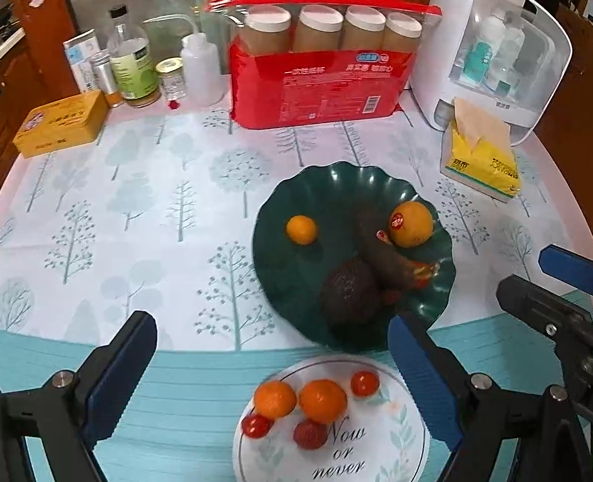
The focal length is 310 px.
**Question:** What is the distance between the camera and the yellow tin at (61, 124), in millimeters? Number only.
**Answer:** 393

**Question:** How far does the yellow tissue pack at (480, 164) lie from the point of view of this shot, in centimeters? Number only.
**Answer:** 40.3

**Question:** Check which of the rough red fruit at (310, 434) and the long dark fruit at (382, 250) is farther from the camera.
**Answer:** long dark fruit

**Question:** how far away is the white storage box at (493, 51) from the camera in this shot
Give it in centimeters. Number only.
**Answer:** 40.3

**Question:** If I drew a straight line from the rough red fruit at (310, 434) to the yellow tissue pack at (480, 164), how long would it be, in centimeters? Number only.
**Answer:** 42.4

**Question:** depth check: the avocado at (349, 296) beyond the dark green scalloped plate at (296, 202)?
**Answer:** No.

